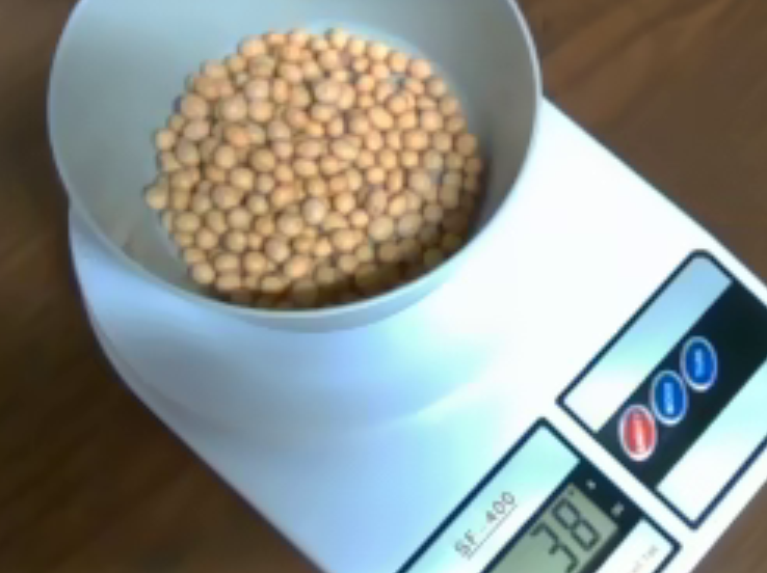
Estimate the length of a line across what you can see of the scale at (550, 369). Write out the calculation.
Physical size: about 15.1 cm
Opposite edges: (213, 467), (563, 117)
Size in pixels = sqrt((563 - 213)^2 + (467 - 117)^2) = 495 px
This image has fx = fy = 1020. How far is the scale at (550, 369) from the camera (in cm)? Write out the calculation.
Distance = focal length * physical size / size in pixels = 1020 * 15.1 / 495 = 31.1 cm
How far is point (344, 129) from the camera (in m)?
0.286
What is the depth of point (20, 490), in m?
0.300
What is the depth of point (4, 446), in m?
0.303
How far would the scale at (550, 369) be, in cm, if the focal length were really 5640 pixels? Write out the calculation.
Distance = focal length * physical size / size in pixels = 5640 * 15.1 / 495 = 172.0 cm
